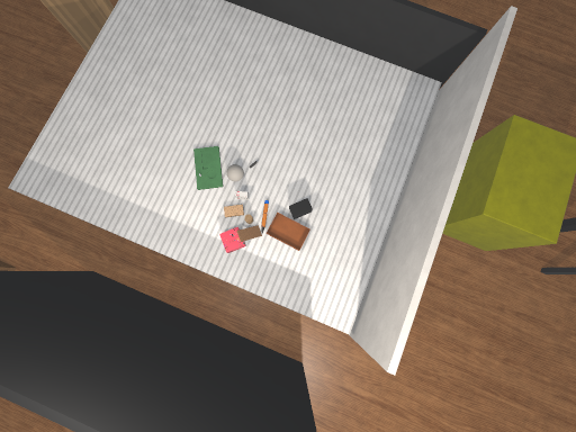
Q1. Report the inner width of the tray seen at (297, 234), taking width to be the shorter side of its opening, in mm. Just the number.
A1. 85

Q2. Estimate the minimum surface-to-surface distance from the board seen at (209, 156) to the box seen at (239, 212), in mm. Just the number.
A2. 80

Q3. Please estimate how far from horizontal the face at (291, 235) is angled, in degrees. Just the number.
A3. 0

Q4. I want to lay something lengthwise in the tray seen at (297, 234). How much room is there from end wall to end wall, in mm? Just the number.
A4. 135

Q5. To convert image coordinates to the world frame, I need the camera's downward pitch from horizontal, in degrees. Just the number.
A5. 80

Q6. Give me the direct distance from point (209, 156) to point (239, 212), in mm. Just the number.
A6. 245

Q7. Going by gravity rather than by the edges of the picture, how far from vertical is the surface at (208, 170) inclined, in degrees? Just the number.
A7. 90

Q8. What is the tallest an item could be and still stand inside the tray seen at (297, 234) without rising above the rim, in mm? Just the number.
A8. 25

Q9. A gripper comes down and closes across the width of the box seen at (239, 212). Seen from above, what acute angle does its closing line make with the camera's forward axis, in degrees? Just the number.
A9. 8

